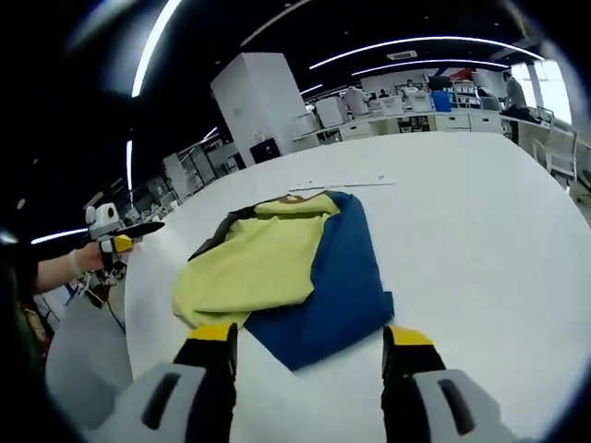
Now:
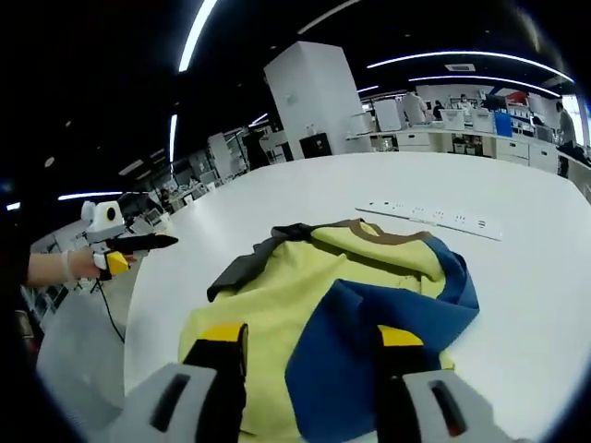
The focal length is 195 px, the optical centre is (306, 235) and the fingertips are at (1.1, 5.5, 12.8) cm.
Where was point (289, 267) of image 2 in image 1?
[241, 233]
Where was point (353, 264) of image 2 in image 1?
[282, 221]
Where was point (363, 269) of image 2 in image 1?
[288, 222]
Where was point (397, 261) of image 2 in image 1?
[307, 209]
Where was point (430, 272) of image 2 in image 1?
[329, 209]
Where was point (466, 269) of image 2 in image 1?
[354, 198]
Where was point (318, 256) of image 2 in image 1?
[259, 223]
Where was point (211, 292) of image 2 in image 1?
[189, 261]
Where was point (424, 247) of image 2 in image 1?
[324, 197]
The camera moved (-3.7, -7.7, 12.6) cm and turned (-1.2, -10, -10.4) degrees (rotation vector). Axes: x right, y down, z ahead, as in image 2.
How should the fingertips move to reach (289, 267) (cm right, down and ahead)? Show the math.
Same point in image 1: (241, 233)
Lens distortion: small
With the camera's turn undone = (241, 233) rotated by (1.2, 10, 10.4) degrees = (279, 221)
Disparity in y = 221 - 267 = -46 px
Pixels from centre = 221 - 235 = -14 px
Depth = (focal length · move down - pixels from centre · move ahead) / disparity = (195 · (-7.7) - (-14) · 12.6) / (-46) = (-1501.5 - (-176.4)) / (-46) = -1325.1 / (-46) = 28.8 cm
Right of the camera = (x - centre x) · depth / focal length = (289 - 306) · 28.8 / 195 = -2.5 cm
Down from the camera = (y - centre y) · depth / focal length = (267 - 235) · 28.8 / 195 = 4.7 cm
From the fingertips = (right, down, depth) - fingertips = (-2.5, 4.7, 28.8) - (1.1, 5.5, 12.8) = (-3.6, -0.8, 16.0) cm
If I closed now, would that point be between the fingertips? no
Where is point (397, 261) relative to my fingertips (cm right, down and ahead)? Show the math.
Same point in image 1: (307, 209)
Lens distortion: small
With the camera's turn undone = (307, 209) rotated by (1.2, 10, 10.4) degrees = (346, 208)
Disparity in y = 208 - 261 = -53 px
Pixels from centre = 208 - 235 = -27 px
Depth = (focal length · move down - pixels from centre · move ahead) / disparity = (195 · (-7.7) - (-27) · 12.6) / (-53) = (-1501.5 - (-340.2)) / (-53) = -1161.3 / (-53) = 21.9 cm
Right of the camera ≈ 11.1 cm
Down from the camera ≈ 3.2 cm
From the fingertips = (right, down, depth) - fingertips = (11.1, 3.2, 21.9) - (1.1, 5.5, 12.8) = (10.0, -2.3, 9.1) cm
If I closed now, would that point be between the fingertips? no
